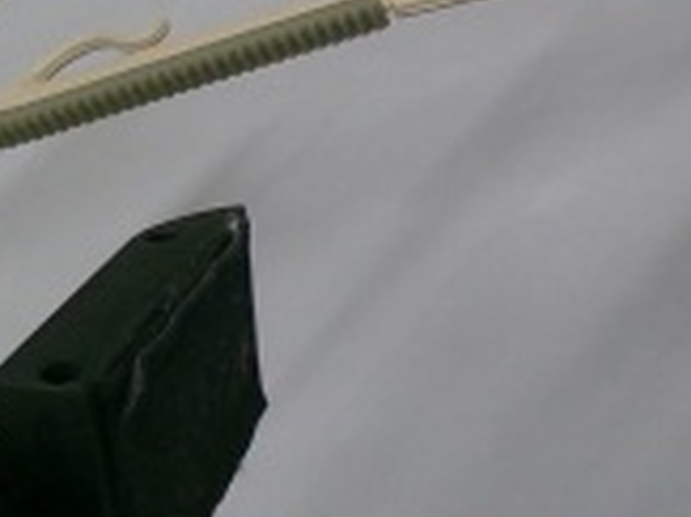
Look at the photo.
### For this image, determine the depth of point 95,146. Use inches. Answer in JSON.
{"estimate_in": 11.1}

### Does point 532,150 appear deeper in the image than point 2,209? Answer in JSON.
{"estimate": false}

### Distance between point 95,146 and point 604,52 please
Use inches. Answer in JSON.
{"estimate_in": 5.8}

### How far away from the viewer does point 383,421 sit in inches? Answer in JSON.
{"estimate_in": 7.7}

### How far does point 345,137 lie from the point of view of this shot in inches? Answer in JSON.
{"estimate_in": 9.8}

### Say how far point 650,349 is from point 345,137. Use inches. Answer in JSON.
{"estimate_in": 4.1}

